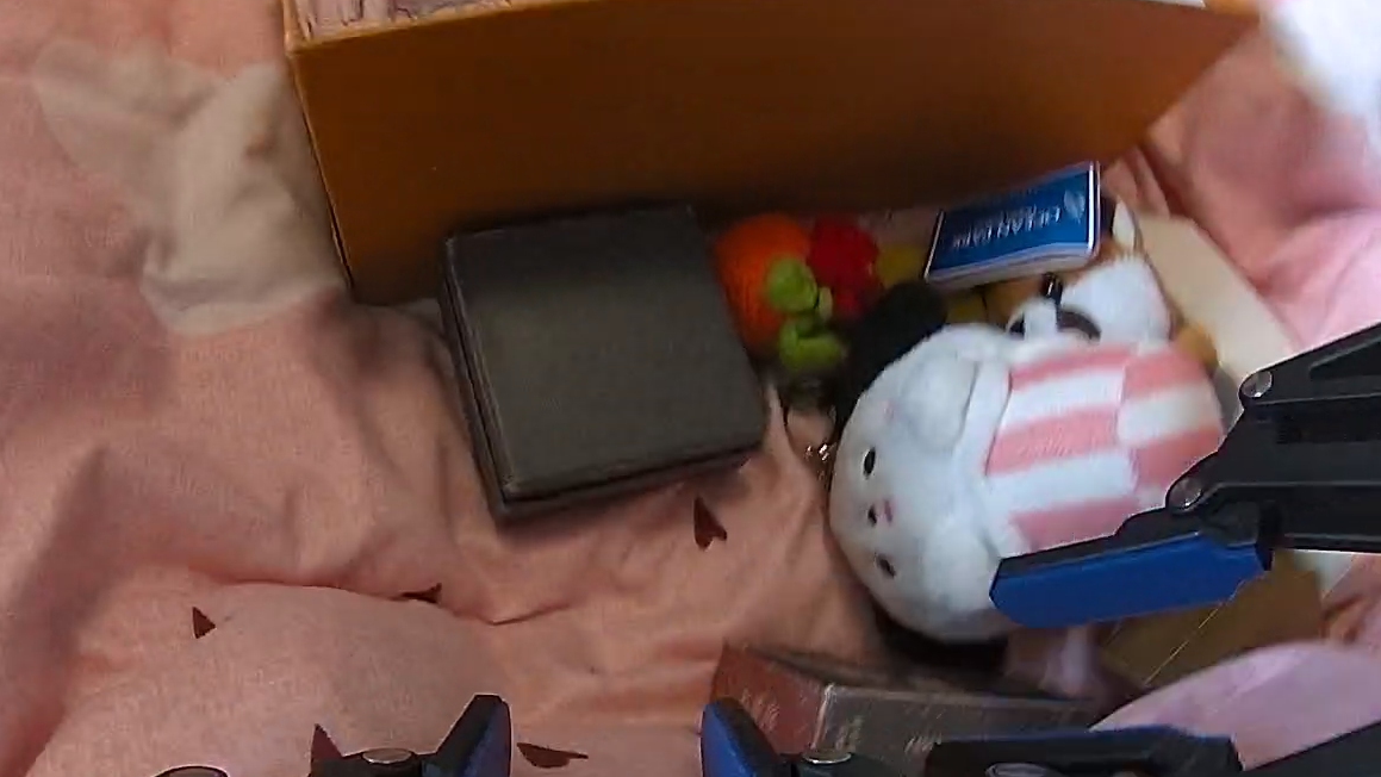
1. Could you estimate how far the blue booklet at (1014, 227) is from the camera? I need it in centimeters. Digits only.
22.3
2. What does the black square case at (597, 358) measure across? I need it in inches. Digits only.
2.6
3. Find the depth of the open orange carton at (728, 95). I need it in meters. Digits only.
0.194
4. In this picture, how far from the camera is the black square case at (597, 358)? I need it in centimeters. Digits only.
20.5
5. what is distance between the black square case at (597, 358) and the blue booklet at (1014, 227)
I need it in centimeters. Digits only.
12.4
